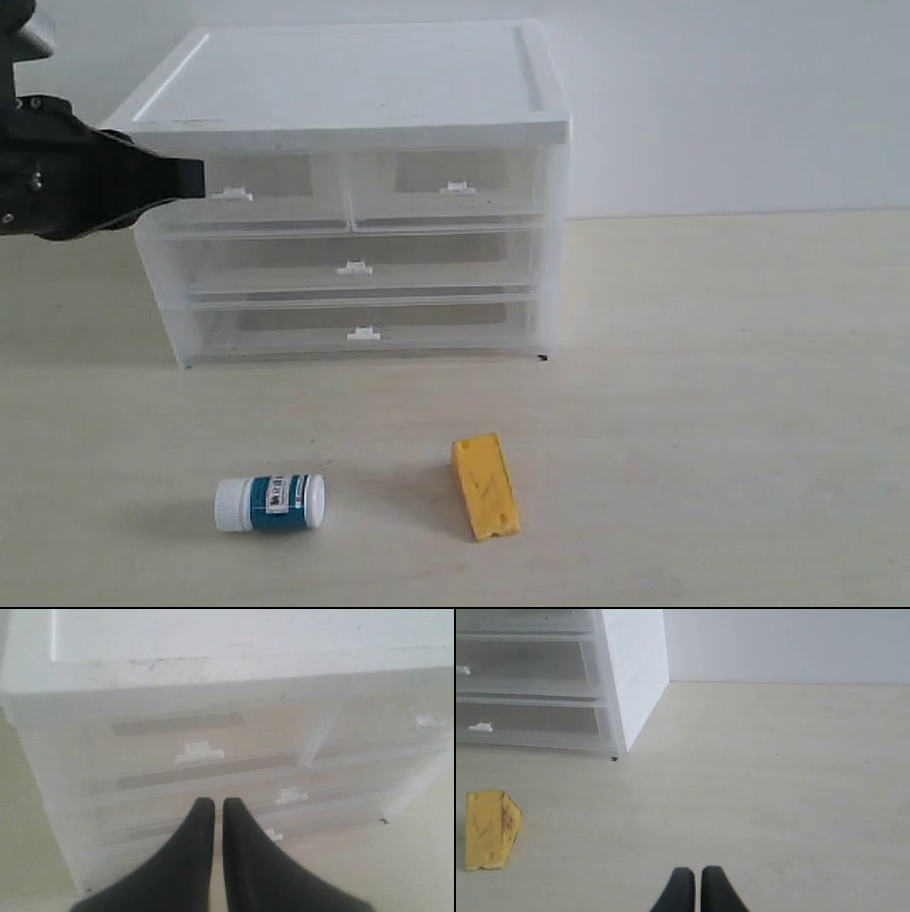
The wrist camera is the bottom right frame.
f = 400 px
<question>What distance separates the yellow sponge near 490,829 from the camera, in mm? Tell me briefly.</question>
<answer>The range from the camera to the yellow sponge near 490,829 is 366 millimetres.</answer>
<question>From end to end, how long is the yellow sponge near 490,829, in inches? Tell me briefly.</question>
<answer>Tip to tip, the yellow sponge near 490,829 measures about 2.8 inches.</answer>
